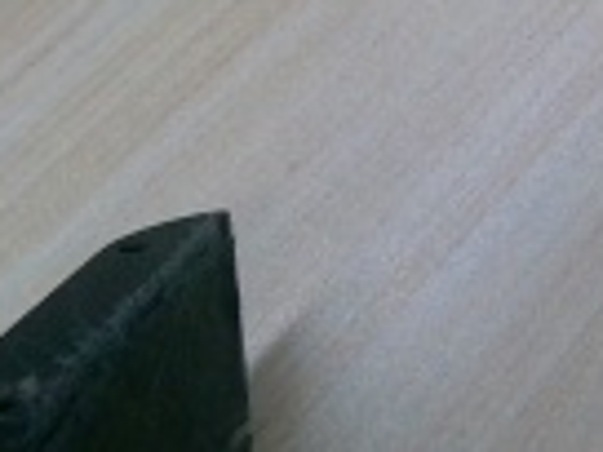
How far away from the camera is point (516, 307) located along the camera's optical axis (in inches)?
4.18

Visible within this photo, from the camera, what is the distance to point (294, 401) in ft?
0.35

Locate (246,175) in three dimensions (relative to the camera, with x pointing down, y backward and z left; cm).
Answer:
(-0.6, -12.2, 0.6)

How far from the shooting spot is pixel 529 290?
0.350 ft

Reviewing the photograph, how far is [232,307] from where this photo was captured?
0.301 feet

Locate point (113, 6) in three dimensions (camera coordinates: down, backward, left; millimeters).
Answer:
(-29, -138, 24)

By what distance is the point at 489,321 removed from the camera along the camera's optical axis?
10.6cm

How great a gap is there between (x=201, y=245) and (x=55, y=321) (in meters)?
0.02

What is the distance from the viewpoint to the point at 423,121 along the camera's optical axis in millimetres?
120

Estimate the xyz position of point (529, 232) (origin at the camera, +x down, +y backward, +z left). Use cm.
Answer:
(0.1, -11.0, -2.7)

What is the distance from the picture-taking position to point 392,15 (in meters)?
0.13

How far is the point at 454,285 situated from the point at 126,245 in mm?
39

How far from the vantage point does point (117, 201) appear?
0.405 feet

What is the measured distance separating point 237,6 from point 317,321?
4.8cm

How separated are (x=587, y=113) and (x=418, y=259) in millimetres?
28

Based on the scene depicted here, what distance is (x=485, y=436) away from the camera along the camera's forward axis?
0.10m

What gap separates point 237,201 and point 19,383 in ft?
0.18

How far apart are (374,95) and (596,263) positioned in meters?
0.04
